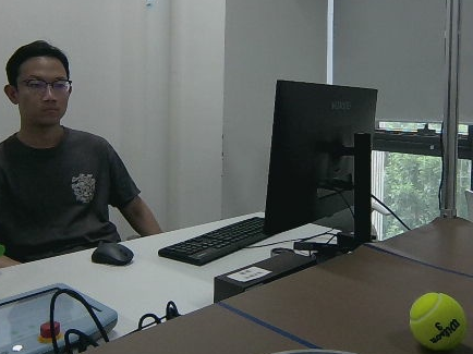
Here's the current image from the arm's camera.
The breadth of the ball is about 66 millimetres.
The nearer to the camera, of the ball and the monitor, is the ball.
